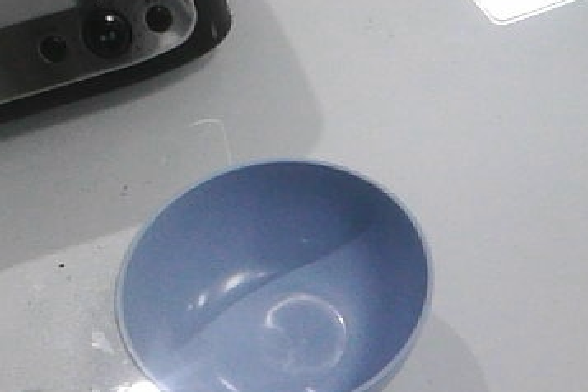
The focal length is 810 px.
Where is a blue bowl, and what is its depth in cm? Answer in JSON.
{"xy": [274, 287], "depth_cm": 39.7}
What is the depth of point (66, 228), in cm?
43.5
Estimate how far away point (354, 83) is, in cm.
48.7
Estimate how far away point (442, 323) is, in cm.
38.7
